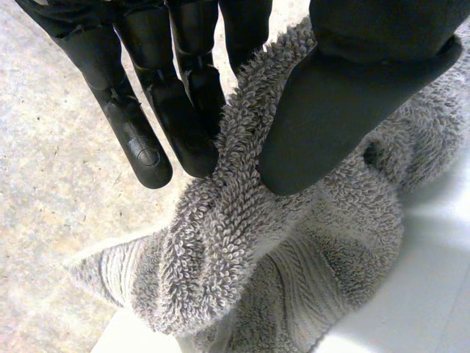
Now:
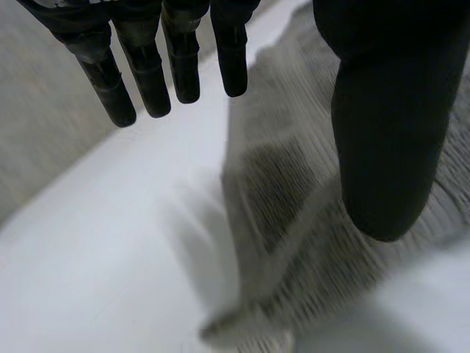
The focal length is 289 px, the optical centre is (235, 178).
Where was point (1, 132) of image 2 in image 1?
[47, 299]
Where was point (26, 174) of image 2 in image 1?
[77, 332]
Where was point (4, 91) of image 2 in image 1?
[43, 260]
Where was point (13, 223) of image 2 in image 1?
out of view
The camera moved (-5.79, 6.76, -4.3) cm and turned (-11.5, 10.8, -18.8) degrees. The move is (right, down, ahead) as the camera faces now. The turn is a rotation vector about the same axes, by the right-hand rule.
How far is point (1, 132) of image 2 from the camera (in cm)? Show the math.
In image 1: (47, 299)
Lens distortion: small
Without the rotation = (47, 299) rotated by (11.5, -10.8, 18.8) degrees = (-55, 168)
Shift in x = -55 - 1 = -56 px
Pixels from centre = -55 - 235 = -290 px
Depth = (focal length * move right - pixels from centre * move ahead) / shift = (289 * (-5.79) - (-290) * (-4.3)) / (-56) = (-1673.31 - 1247) / (-56) = -2920.31 / (-56) = 52.1 cm
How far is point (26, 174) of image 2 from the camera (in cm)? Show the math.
In image 1: (77, 332)
Lens distortion: small
Without the rotation = (77, 332) rotated by (11.5, -10.8, 18.8) degrees = (-25, 211)
Shift in x = -25 - 26 = -51 px
Pixels from centre = -25 - 235 = -260 px
Depth = (focal length * move right - pixels from centre * move ahead) / shift = (289 * (-5.79) - (-260) * (-4.3)) / (-51) = (-1673.31 - 1118) / (-51) = -2791.31 / (-51) = 54.7 cm
